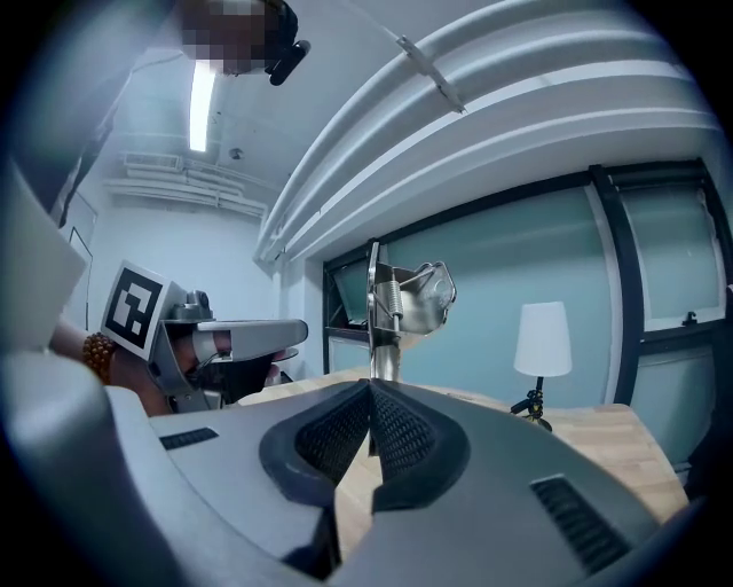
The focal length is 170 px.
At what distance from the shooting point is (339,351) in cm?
202.0

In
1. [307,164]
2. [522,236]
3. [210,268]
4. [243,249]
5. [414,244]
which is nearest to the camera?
[522,236]

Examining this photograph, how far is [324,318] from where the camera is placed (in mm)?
2171

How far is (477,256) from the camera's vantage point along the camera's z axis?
965mm

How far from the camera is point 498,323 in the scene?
0.854 metres

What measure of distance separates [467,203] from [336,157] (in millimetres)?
898

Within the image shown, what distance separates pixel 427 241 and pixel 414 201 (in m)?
0.350

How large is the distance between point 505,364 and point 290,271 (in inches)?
107.50

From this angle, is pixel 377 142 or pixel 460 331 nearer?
pixel 377 142

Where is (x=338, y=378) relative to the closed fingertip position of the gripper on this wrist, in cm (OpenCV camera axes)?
(-16.9, 43.1, 81.7)

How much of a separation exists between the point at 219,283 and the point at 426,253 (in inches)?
109.22

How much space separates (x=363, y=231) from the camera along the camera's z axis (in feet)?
4.600

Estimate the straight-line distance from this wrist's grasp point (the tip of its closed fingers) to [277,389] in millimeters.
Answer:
871

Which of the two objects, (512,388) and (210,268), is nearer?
(512,388)

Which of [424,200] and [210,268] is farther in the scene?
[210,268]

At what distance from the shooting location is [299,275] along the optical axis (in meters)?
2.196

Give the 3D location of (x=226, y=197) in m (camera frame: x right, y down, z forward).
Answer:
(-2.016, -1.359, 1.838)

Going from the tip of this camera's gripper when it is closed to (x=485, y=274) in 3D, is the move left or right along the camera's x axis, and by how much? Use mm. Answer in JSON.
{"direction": "right", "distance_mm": 704}

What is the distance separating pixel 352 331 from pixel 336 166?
144.6 cm

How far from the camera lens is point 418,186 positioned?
906 mm

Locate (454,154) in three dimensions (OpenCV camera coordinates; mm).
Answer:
(469, -776, 748)

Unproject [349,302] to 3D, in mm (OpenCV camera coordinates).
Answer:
(-248, 101, 2190)

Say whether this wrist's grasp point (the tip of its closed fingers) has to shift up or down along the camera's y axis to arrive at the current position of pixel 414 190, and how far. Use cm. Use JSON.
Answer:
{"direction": "up", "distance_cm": 67.1}

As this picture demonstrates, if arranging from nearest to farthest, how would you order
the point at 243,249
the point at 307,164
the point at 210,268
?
the point at 307,164 < the point at 210,268 < the point at 243,249

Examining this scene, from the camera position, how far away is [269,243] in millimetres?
2139

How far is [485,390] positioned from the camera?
33.86 inches

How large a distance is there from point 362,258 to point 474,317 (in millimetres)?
1133
